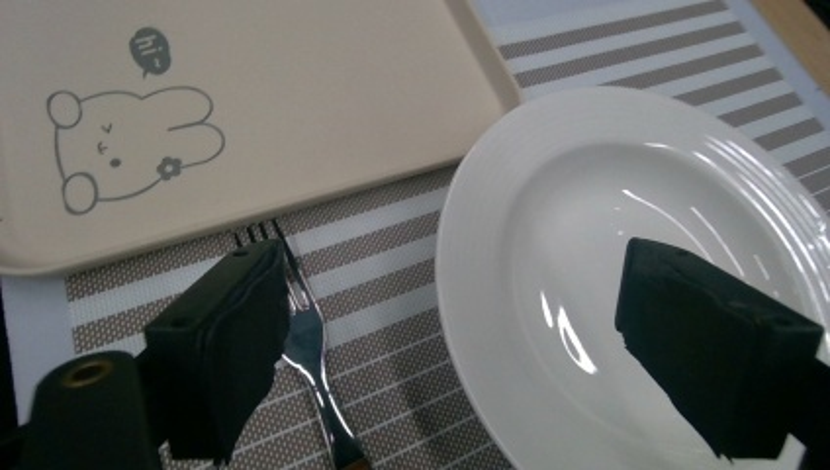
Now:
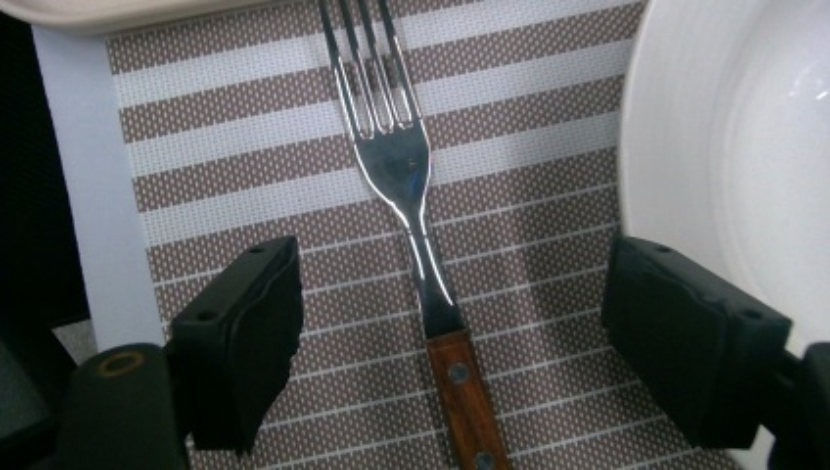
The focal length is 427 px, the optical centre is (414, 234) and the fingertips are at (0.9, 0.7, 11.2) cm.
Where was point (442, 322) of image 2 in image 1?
[347, 453]
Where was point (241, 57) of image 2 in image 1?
[176, 275]
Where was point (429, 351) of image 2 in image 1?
out of view
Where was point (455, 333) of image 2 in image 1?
[358, 462]
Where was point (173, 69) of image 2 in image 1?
[120, 291]
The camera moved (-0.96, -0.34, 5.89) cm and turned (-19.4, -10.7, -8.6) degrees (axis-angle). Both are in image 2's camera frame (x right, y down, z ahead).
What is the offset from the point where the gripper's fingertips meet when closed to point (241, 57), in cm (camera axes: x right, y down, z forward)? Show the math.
Match in image 1: (176, 275)
Lens distortion: small
Corrected for the turn = (176, 275) rotated by (19.4, 10.7, 8.6) degrees = (273, 102)
Parallax in y = 102 - 57 = 45 px
Pixels from centre = 102 - 234 = -132 px
Depth = (focal length * move down - pixels from centre * move ahead) / parallax = (427 * (-0.34) - (-132) * 5.89) / 45 = (-145.18 - (-777.48)) / 45 = 632.3 / 45 = 14.1 cm
Right of the camera = (x - centre x) * depth / focal length = (241 - 414) * 14.1 / 427 = -5.7 cm
Down from the camera = (y - centre y) * depth / focal length = (57 - 234) * 14.1 / 427 = -5.8 cm
Offset = (right, down, depth) - fingertips = (-5.7, -5.8, 14.1) - (0.9, 0.7, 11.2) = (-6.6, -6.5, 2.9) cm
Between the fingers? no
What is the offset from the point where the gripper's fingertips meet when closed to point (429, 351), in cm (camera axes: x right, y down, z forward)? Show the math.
Match in image 1: out of view, so can't triangulate
Estimated depth: about 12.9 cm
Right of the camera = (x - centre x) * depth / focal length = (429 - 414) * 12.9 / 427 = 0.5 cm
Down from the camera = (y - centre y) * depth / focal length = (351 - 234) * 12.9 / 427 = 3.5 cm
Offset = (right, down, depth) - fingertips = (0.5, 3.5, 12.9) - (0.9, 0.7, 11.2) = (-0.4, 2.8, 1.7) cm
Between the fingers? no
